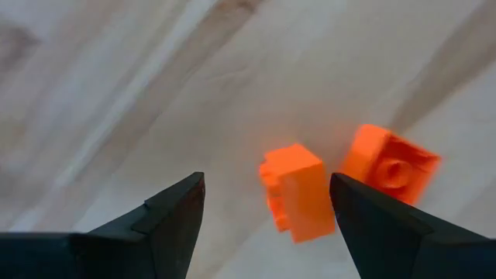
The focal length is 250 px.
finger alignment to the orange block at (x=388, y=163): 51 millimeters right, 9 millimeters up
